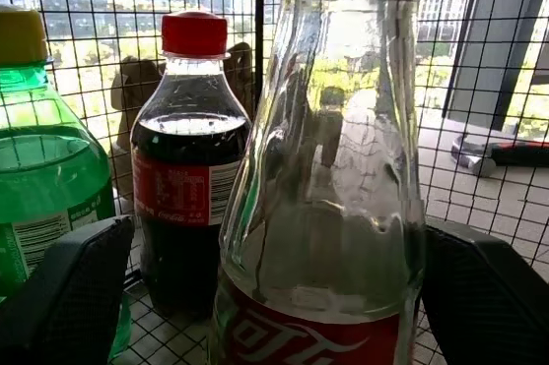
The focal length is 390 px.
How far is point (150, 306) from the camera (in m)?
0.236
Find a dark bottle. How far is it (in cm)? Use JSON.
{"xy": [190, 131], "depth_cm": 17.9}
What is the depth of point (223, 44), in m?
0.179
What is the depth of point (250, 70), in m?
0.317
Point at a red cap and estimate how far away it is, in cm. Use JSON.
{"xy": [192, 33], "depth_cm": 16.8}
